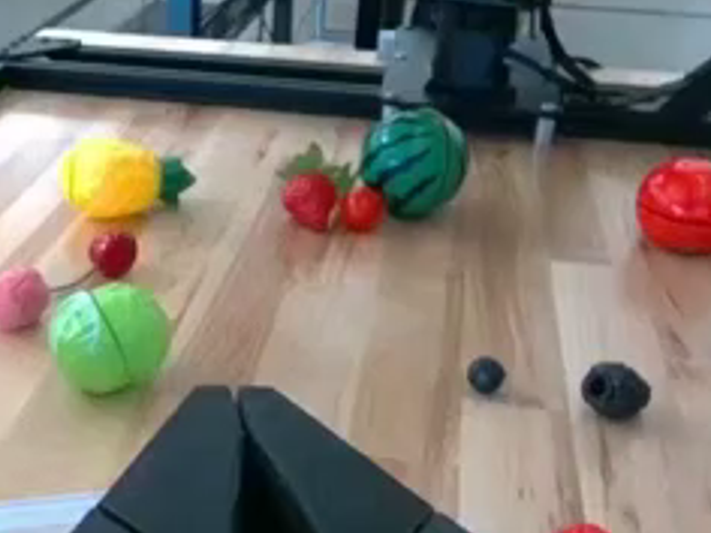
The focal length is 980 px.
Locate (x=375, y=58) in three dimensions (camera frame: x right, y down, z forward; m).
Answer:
(0.013, -0.168, 0.805)

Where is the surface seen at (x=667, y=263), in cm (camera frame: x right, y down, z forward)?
(16.0, -0.2, 55.7)

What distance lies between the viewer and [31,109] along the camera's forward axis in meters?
0.69

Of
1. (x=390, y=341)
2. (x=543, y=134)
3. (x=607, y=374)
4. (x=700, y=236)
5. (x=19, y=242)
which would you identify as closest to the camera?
(x=607, y=374)

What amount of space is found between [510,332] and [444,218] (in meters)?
0.12

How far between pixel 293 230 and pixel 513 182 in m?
0.16

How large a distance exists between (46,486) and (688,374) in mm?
282

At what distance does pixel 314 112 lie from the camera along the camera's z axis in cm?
72.3

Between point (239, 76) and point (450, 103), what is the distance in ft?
0.53

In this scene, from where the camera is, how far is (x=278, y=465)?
0.277ft

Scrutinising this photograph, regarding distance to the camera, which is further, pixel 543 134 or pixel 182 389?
pixel 543 134

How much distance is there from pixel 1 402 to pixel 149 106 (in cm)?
37.5

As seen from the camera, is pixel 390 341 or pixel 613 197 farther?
pixel 613 197

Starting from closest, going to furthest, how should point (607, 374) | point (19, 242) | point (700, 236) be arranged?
point (607, 374), point (19, 242), point (700, 236)

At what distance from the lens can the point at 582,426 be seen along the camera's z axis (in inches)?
16.47

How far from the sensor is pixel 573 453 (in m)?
0.40

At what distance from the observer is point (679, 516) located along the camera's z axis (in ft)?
1.23

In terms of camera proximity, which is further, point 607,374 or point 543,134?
point 543,134

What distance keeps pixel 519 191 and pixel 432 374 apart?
22.0cm

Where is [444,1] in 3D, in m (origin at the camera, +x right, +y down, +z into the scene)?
(0.058, -0.182, 0.694)

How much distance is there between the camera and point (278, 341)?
0.45 metres

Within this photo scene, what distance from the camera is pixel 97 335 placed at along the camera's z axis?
38.3 centimetres

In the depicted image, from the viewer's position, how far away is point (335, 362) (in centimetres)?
43.9
